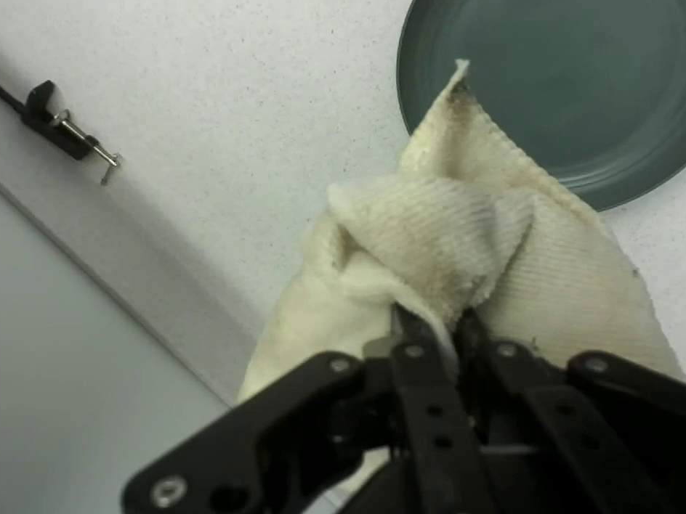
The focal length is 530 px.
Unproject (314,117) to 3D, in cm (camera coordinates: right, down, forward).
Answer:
(-2.9, -14.0, 53.5)

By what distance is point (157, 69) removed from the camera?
1.838 ft

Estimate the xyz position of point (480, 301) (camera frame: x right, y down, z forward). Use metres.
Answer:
(0.039, 0.013, 0.153)

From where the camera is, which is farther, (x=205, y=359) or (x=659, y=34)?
(x=205, y=359)

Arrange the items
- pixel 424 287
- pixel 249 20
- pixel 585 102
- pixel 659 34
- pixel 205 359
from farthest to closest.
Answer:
pixel 205 359 → pixel 249 20 → pixel 585 102 → pixel 659 34 → pixel 424 287

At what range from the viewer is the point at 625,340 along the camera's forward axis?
0.157 meters

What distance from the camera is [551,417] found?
0.314 feet

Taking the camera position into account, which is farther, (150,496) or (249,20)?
(249,20)

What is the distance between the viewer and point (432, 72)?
46.8 cm

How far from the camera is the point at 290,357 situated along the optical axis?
0.173 meters

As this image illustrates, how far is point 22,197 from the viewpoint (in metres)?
0.579

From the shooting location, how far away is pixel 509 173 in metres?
0.172

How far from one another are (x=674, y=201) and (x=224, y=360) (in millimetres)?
504

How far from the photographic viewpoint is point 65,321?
54.4 cm

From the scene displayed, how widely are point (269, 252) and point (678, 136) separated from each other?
420mm

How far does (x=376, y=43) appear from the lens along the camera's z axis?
0.481 metres

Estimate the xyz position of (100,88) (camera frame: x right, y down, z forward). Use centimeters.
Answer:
(-27.2, -19.0, 59.2)

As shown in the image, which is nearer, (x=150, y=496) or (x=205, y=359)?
(x=150, y=496)

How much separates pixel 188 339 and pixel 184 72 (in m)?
0.304

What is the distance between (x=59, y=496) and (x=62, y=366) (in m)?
0.121

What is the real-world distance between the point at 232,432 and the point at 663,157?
45.9 cm

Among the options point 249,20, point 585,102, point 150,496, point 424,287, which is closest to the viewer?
point 150,496

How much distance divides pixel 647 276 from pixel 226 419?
517 millimetres
